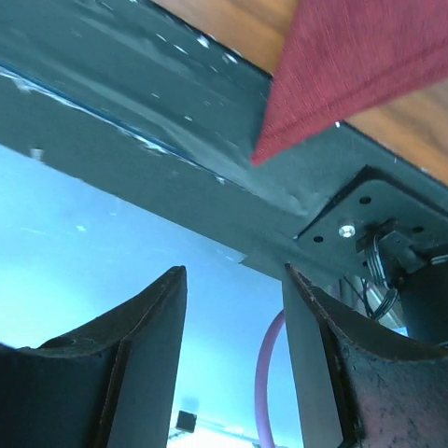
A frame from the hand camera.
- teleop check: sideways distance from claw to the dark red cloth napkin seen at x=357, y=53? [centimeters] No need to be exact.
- right: 5 centimeters
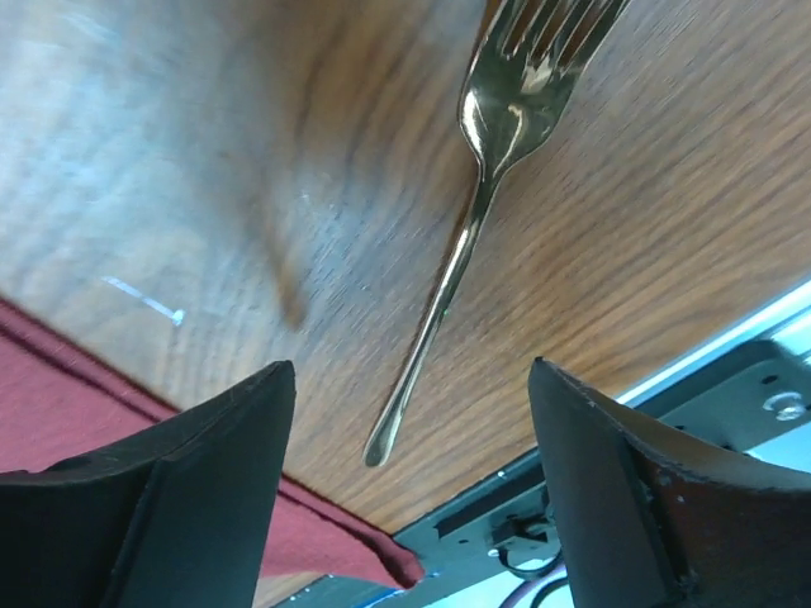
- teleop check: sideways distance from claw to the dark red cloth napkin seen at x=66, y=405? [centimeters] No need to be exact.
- left: 12 centimeters
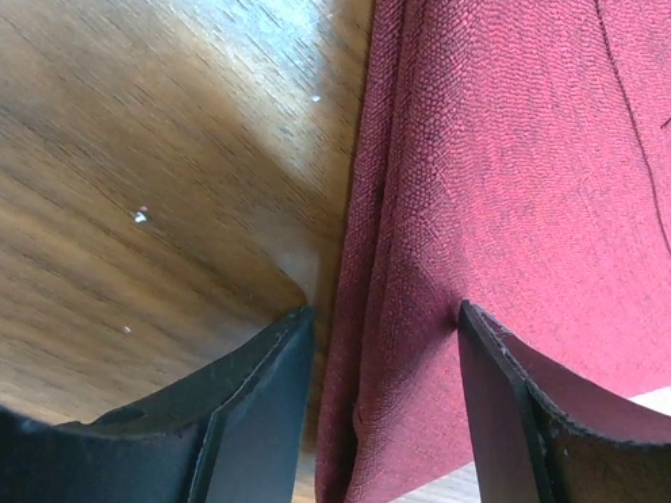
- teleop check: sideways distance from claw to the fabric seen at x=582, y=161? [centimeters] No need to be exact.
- right: 6 centimeters
